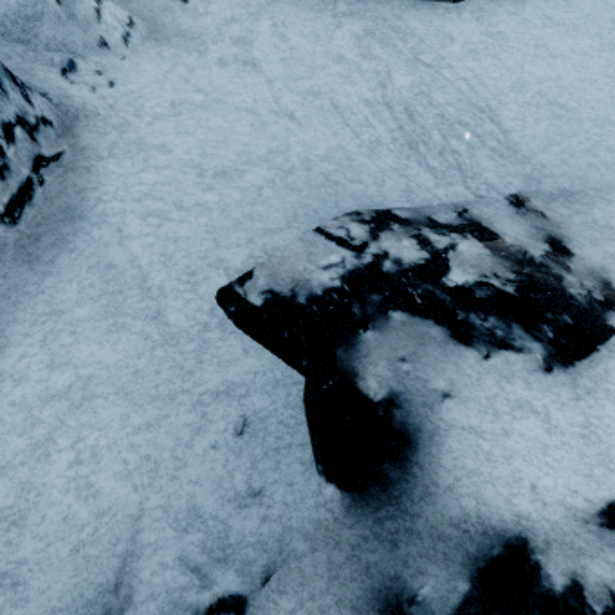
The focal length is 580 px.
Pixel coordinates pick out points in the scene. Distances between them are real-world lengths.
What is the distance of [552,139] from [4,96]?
15.4 feet

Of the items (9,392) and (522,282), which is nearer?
(9,392)

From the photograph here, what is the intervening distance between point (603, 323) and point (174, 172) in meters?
3.18

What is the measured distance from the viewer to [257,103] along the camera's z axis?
482 cm

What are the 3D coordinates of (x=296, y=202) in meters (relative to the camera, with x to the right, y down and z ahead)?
(-0.08, -0.80, 4.28)

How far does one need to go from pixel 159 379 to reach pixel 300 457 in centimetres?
92

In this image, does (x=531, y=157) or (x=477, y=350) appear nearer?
(x=477, y=350)

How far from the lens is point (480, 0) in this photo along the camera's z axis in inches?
249

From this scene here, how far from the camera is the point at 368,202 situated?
4.49m

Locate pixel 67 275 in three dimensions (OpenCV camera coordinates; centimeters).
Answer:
(-150, -22, 363)

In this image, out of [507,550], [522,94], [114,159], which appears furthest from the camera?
[522,94]

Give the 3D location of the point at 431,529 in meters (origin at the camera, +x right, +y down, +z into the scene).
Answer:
(0.63, 1.11, 3.06)

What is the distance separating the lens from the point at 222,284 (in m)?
3.77

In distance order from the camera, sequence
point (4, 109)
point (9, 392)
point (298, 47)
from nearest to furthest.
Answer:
point (9, 392) → point (4, 109) → point (298, 47)

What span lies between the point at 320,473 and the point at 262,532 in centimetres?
43

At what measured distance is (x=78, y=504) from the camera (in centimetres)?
309

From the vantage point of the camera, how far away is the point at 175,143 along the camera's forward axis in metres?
4.26

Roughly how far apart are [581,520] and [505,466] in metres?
0.42

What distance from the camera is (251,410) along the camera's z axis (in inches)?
134

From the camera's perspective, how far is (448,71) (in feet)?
18.3

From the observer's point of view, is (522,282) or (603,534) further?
(522,282)

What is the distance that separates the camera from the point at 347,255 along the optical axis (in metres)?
4.00

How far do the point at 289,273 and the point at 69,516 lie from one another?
1859 millimetres
